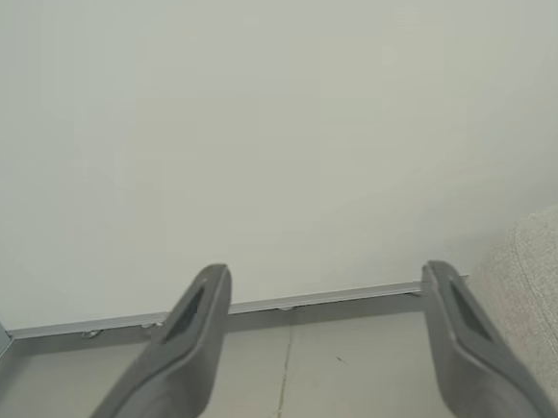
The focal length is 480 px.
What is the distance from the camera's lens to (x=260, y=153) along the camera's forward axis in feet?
2.07

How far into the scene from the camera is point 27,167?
0.67 metres

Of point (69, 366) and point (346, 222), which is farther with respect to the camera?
point (69, 366)

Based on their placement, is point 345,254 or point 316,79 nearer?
point 316,79

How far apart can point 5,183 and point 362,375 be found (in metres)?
0.57

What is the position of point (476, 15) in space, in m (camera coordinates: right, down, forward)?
(0.225, -0.220, 0.527)

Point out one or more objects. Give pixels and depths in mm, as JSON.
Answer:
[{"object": "white wall panel", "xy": [282, 45], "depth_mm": 560}]

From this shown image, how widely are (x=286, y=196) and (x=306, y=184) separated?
1.35 inches

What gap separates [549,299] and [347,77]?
37.3cm

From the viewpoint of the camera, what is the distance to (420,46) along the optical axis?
54.9 centimetres

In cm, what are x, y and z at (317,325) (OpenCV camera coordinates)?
(6.6, 20.0, 79.5)

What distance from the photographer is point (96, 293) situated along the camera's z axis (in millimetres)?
775

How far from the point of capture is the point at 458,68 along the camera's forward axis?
557 millimetres

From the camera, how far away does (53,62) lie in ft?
1.94

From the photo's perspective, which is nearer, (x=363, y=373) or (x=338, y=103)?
(x=338, y=103)

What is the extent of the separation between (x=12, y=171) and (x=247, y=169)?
0.32m

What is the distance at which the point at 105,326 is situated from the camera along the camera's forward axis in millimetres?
810

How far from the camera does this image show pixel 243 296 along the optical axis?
0.75 meters
